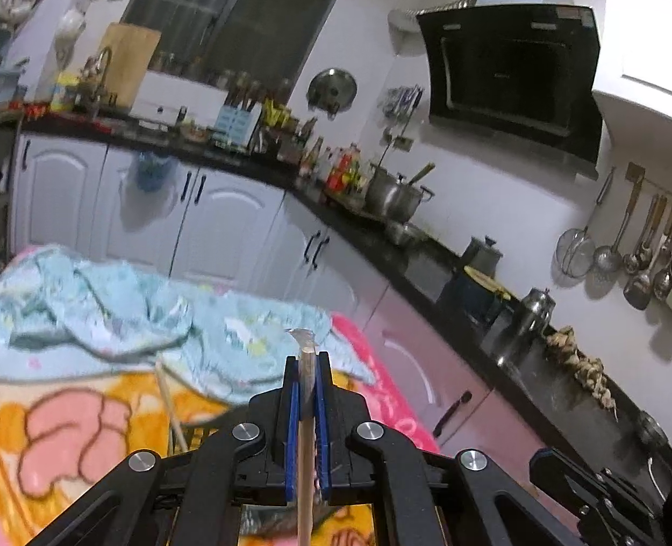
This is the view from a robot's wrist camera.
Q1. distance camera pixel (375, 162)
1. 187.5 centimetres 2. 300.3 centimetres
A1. 1. 187.5 centimetres

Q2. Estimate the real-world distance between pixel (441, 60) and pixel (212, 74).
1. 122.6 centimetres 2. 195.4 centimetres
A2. 1. 122.6 centimetres

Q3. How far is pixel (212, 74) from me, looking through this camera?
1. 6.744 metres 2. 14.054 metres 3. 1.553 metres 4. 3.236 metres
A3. 3. 1.553 metres

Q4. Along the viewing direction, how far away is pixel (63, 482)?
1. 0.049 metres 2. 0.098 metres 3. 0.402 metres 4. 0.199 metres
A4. 4. 0.199 metres

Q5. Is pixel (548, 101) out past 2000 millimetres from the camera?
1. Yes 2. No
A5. 2. No

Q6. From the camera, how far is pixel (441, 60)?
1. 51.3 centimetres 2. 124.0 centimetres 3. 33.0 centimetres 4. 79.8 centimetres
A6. 2. 124.0 centimetres

